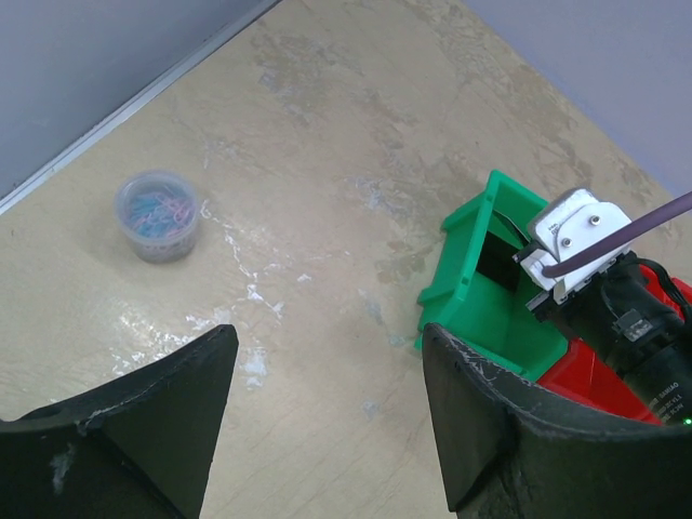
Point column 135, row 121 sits 15 inches from the camera.
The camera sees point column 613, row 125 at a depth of 24 inches.
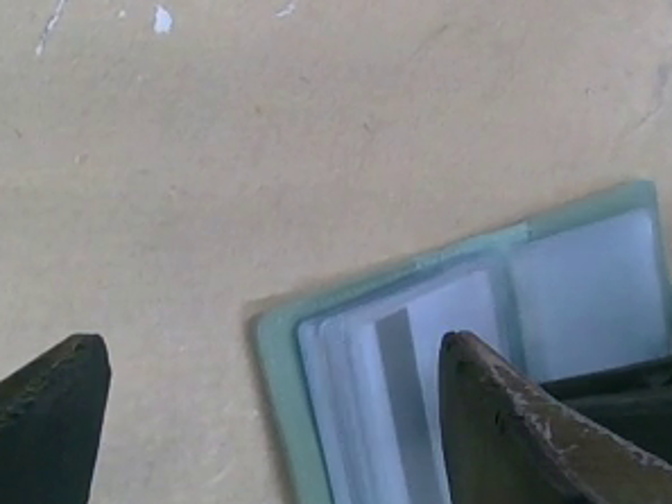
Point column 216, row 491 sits 10 inches from the camera.
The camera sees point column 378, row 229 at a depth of 11 inches.
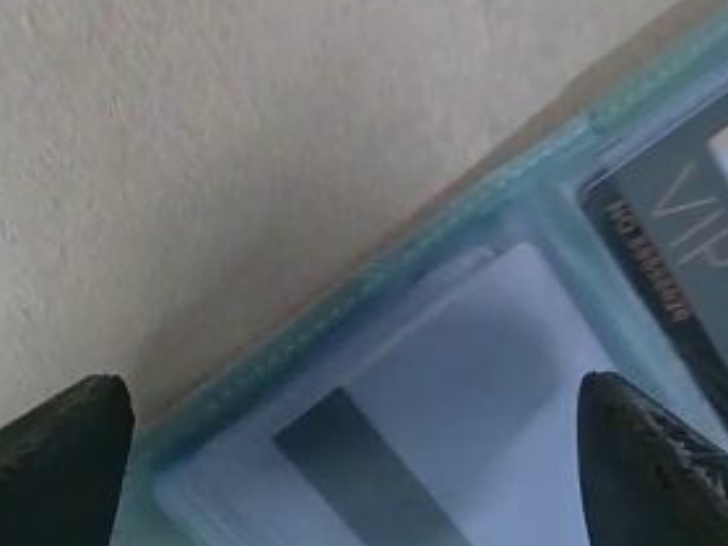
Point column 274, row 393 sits 6 inches from the camera.
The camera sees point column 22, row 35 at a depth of 6 inches.
